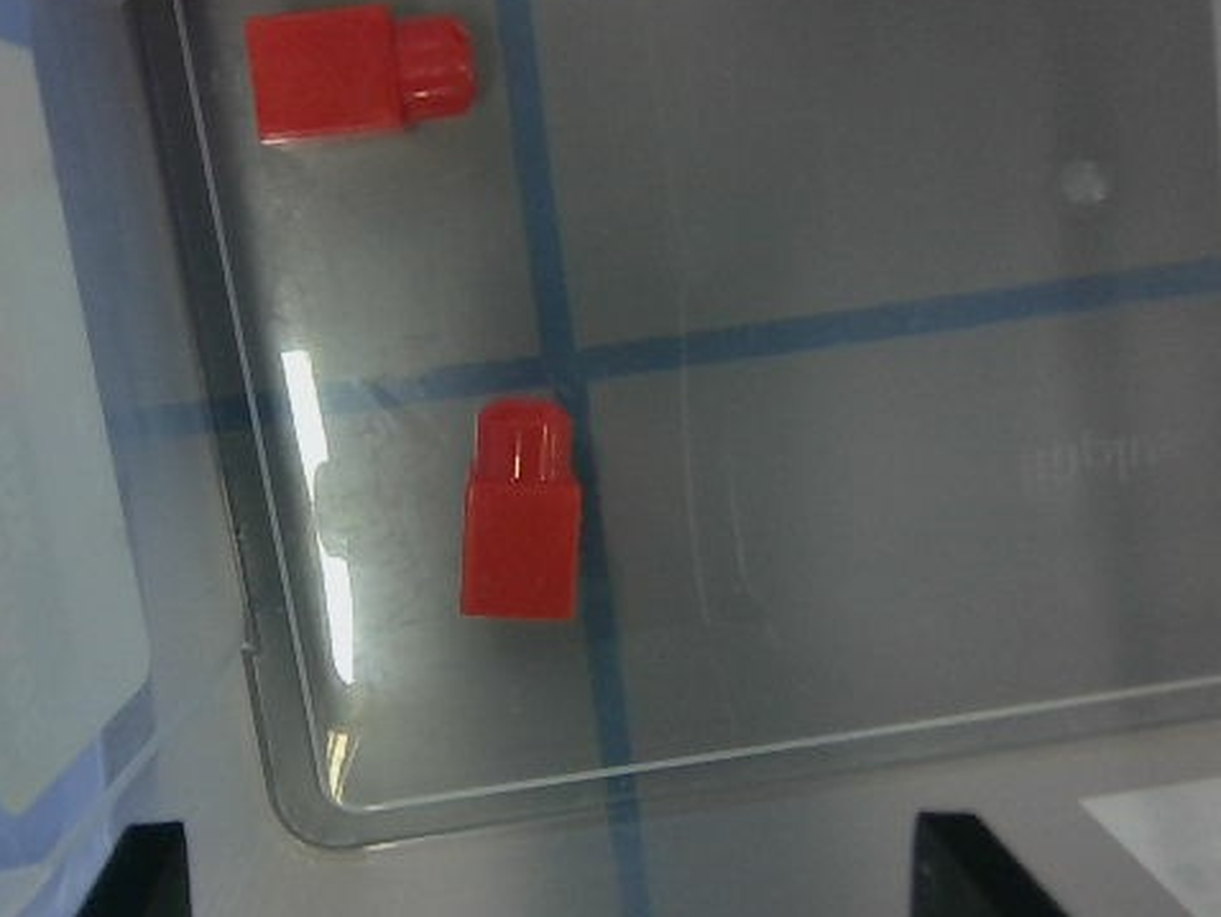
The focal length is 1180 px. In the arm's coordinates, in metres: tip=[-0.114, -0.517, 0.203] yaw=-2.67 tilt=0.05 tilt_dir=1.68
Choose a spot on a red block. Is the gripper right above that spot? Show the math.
Red block: at (522, 540)
Going straight down, the gripper lands at: (508, 540)
Gap right in the picture ≈ 0.004 m
Gap up in the picture ≈ 0.000 m
Picture right, in the arm's axes = (cos(yaw), sin(yaw)) = (cos(-2.67), sin(-2.67)) = (-0.891, -0.454)
Picture up, in the arm's axes = (-sin(yaw), cos(yaw)) = (0.454, -0.891)
Move = gap right · picture right + gap up · picture up = 0.004 · (-0.891, -0.454) + 0.000 · (0.454, -0.891) = (-0.004, -0.002) m
Goal = tip + move = (-0.114, -0.517) + (-0.004, -0.002) = (-0.118, -0.519) m
Length of the move = √((-0.004)² + (-0.002)²) = 0.004 m
Lined up (within 0.02 m)? 0.004 < 0.02, so yes
